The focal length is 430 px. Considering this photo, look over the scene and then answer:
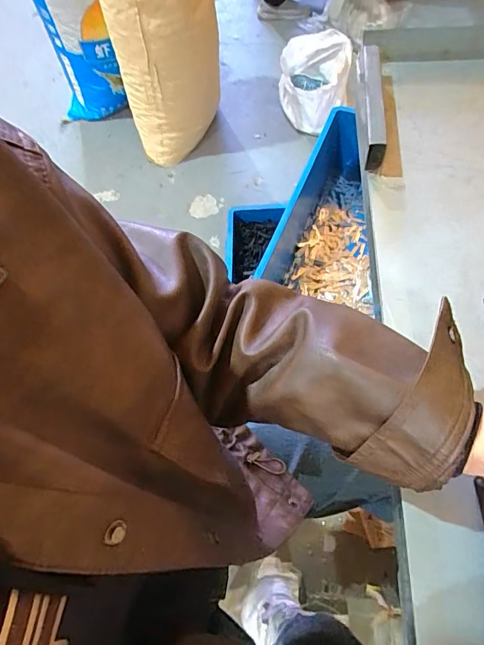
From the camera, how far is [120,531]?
21.2 cm

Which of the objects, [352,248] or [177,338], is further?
[352,248]

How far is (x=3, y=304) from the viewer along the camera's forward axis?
7.37 inches

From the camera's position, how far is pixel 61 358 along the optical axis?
0.207m

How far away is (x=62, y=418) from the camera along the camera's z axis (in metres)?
0.215

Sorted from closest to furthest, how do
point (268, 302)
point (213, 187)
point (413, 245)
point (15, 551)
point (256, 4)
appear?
point (15, 551) < point (268, 302) < point (413, 245) < point (213, 187) < point (256, 4)

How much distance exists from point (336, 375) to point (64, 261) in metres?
0.171

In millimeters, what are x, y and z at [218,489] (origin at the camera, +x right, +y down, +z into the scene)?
(-16, 122, 331)

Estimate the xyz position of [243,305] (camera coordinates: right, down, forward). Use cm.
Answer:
(0.2, -1.3, 31.6)

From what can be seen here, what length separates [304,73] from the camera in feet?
5.453

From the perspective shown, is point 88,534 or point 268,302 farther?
point 268,302

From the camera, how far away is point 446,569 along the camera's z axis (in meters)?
0.306

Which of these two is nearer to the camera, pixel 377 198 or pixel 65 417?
pixel 65 417

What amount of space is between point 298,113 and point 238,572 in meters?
1.497

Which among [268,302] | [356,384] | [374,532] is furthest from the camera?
[374,532]

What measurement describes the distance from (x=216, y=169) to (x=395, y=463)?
1.474 m

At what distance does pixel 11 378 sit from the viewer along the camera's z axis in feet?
0.640

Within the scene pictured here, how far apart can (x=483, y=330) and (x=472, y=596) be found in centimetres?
19.9

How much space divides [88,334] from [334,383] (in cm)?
15.1

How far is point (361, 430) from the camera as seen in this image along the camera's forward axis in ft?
0.924

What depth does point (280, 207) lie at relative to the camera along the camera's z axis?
1.199 m

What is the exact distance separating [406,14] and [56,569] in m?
2.892

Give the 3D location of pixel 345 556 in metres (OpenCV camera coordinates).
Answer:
(0.254, 0.559, 1.068)
